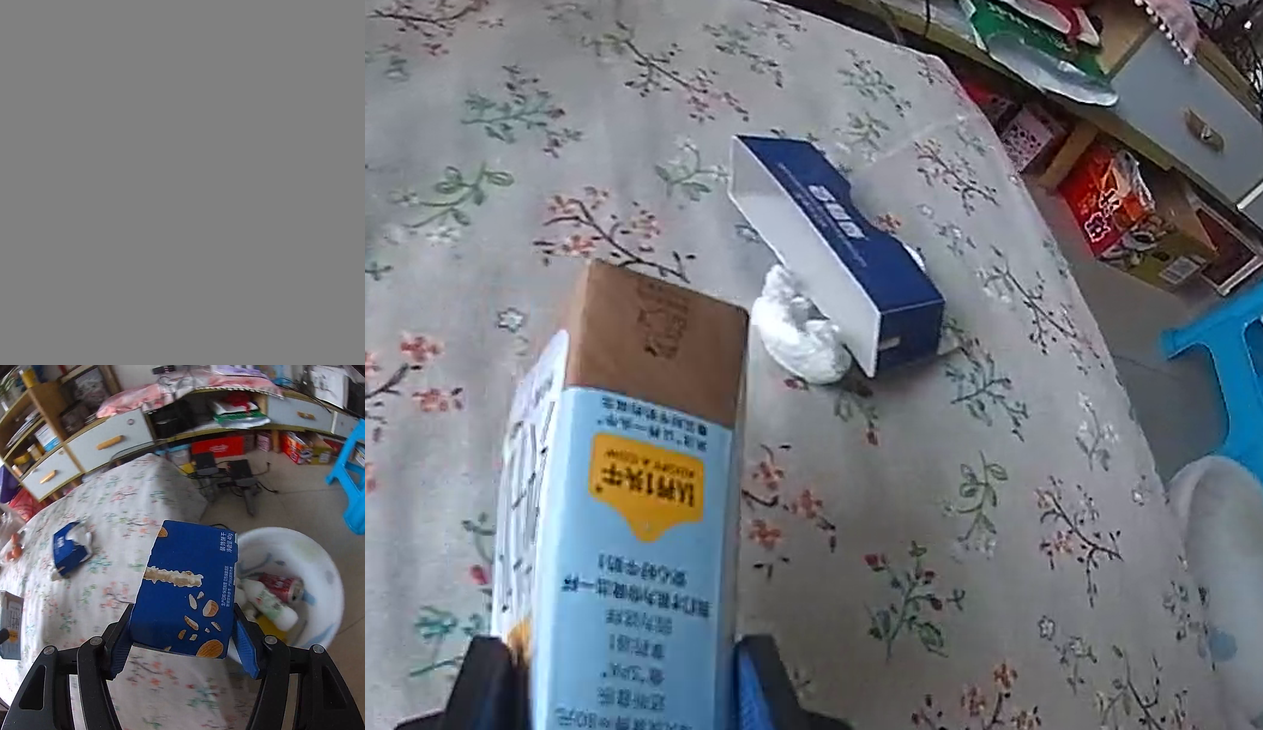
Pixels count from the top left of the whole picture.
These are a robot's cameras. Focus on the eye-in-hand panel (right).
Question: point (947,131) vs point (698,86), which is further away
Answer: point (947,131)

Question: point (598,220) vs point (1023,485), which is further away
Answer: point (1023,485)

Question: point (703,76) vs point (643,682), which is further away
Answer: point (703,76)

Question: Is the gap between the camera and point (667,563) smaller than 20 cm? Reply YES or NO.
Answer: YES.

Question: What distance is there between point (598,220) and point (703,76)? Use centimeters. Leave out the unit.
Answer: 12.3

Question: distance from point (1023,485) to point (947,131)? Use centimeters. Leave out the unit.
Answer: 22.8

Question: What's the 3D distance point (667,563) to point (643,682)? Use centimeters. Leave out the unit.
Answer: 1.8

